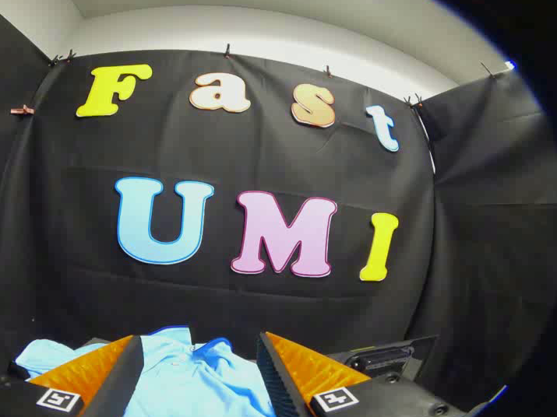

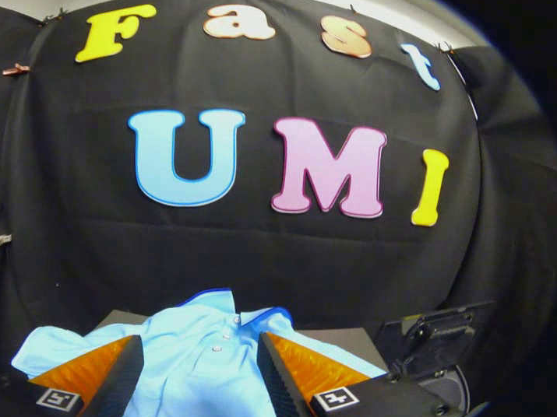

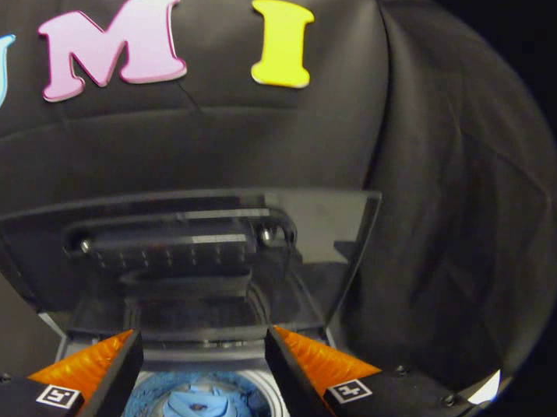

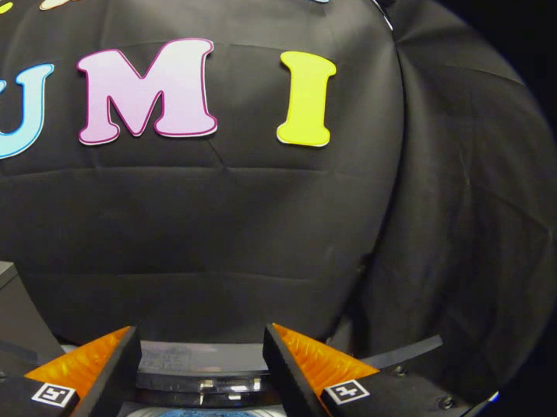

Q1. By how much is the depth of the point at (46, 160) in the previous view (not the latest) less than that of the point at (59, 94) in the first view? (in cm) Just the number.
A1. 22.7

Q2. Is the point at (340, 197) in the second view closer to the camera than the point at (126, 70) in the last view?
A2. no

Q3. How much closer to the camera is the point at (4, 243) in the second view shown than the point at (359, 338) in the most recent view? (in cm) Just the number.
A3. 40.4

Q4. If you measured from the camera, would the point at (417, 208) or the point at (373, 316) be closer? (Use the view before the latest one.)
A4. point at (417, 208)

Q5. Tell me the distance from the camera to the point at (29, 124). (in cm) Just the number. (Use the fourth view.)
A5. 39.6

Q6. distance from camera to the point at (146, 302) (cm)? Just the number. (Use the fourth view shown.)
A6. 67.3

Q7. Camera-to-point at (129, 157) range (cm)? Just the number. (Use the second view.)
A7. 62.9

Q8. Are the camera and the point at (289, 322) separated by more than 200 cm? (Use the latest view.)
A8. no

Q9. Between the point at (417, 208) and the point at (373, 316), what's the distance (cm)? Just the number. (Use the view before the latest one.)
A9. 45.1

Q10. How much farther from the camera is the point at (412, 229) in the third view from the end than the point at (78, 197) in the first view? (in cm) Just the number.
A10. 19.0

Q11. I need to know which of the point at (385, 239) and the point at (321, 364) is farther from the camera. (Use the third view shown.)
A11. point at (385, 239)

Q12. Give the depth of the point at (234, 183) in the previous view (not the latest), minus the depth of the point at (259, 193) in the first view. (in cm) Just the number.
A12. -18.0

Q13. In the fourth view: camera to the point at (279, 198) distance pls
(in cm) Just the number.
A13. 70.6

